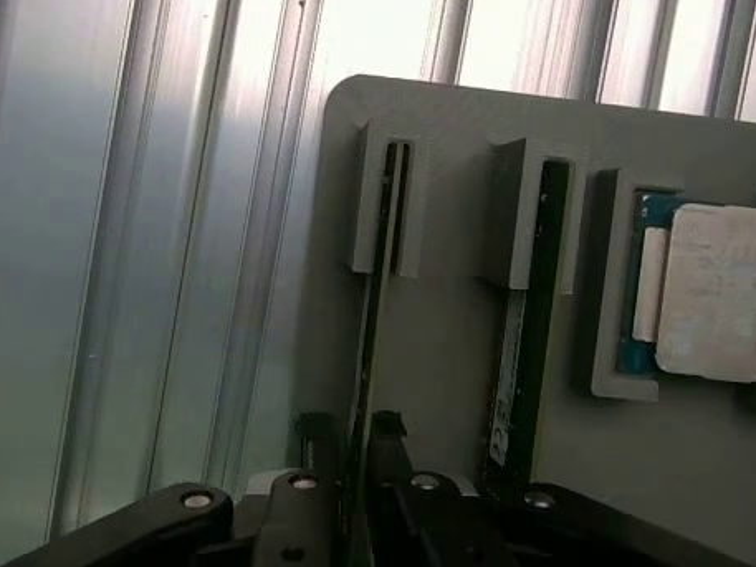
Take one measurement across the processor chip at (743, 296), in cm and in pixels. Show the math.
Actual span ~ 4.3 cm
Endpoints: (733, 380), (754, 208)
Span in the image = sqrt((754 - 733)**2 + (380 - 208)**2) = 173 px
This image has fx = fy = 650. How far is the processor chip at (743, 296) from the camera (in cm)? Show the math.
Depth = focal length * actual span / span in the image = 650 * 4.3 / 173 = 16.2 cm
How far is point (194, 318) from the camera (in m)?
0.17
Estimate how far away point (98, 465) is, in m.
0.17
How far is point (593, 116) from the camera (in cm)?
17.1
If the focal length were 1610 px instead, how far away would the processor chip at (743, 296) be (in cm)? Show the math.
Depth = focal length * actual span / span in the image = 1610 * 4.3 / 173 = 40.0 cm
